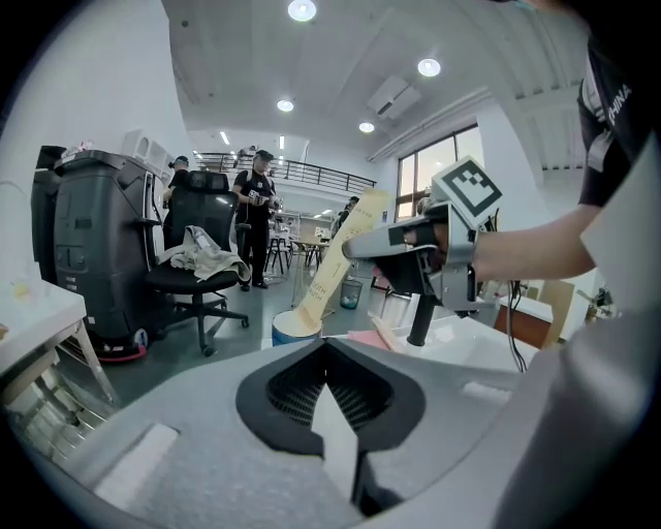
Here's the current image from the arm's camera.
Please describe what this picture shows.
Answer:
A wide-angle view of a bright indoor workspace shows a person's arm with a hand-held device bearing a black-and-white square marker, with other people and furniture in the background.
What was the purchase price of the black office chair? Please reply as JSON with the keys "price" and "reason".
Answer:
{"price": null, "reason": "The price of the chair cannot be determined from the photo."}
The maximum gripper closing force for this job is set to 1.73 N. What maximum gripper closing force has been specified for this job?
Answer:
1.73 N
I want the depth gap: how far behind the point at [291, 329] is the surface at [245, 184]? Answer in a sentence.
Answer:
That's about 114 centimeters.
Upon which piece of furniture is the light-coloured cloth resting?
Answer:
The light-coloured cloth is resting on the seat of the black office chair.
